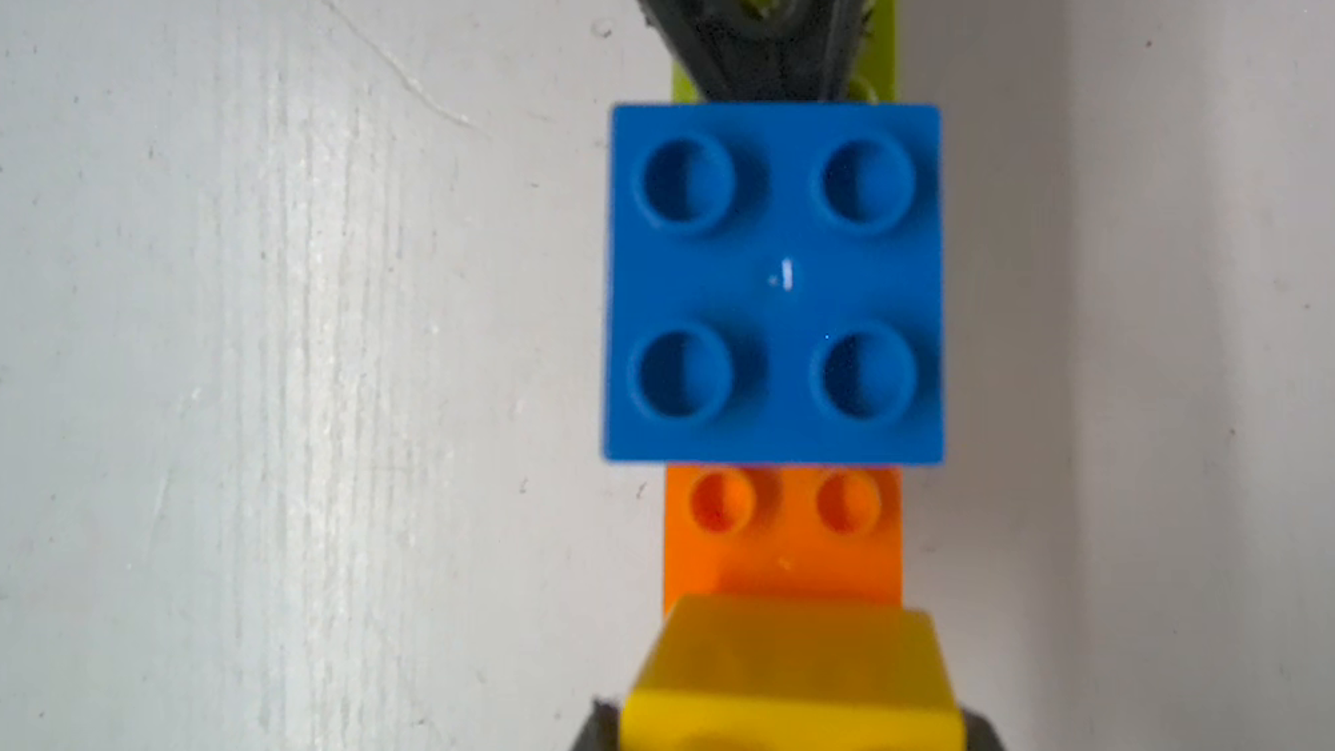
Planning a pinch grasp: is the blue brick seen at x=779, y=212 narrower than the 1cm finger gap? Write 1 for yes and 0 for no. -> 0
Need depth of the blue brick seen at x=779, y=212 from the camera. No need to be exact. -> Roughly 8cm.
Tell which is farther away: the yellow brick seen at x=788, y=735 or the orange brick seen at x=770, y=530. -> My answer is the orange brick.
